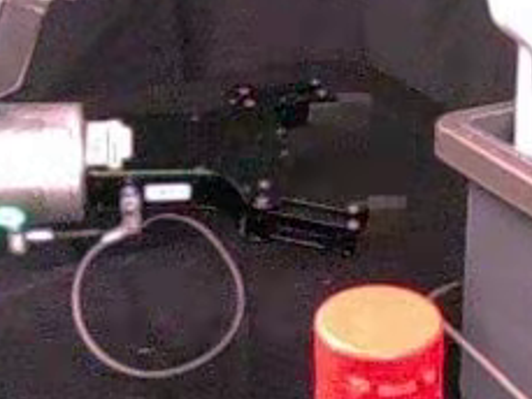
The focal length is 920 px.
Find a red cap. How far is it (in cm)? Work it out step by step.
Position in the image: (379, 335)
Edges: (314, 363), (442, 363)
Span in pixels = 442 − 314 = 128 px
Actual span ≈ 2.8 cm
Distance = focal length × actual span ÷ span in pixels = 920 × 2.8 ÷ 128 = 20.1 cm
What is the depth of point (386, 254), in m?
0.578
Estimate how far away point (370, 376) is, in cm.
19.4
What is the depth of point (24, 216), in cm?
41.6
